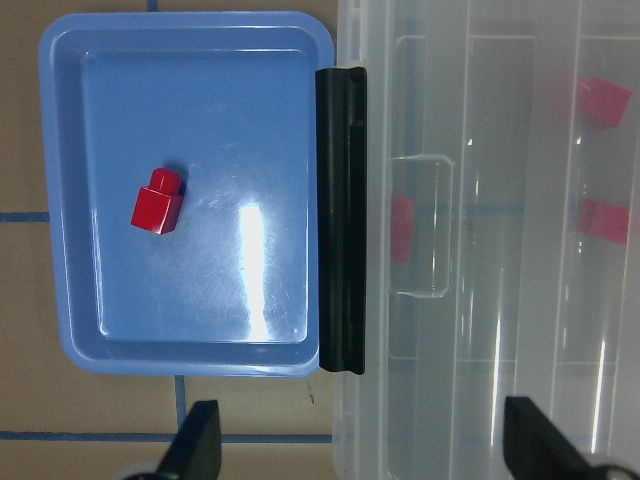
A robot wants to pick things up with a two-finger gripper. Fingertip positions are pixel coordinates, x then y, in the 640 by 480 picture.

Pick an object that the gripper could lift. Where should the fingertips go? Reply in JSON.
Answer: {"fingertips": [[148, 239], [179, 157]]}

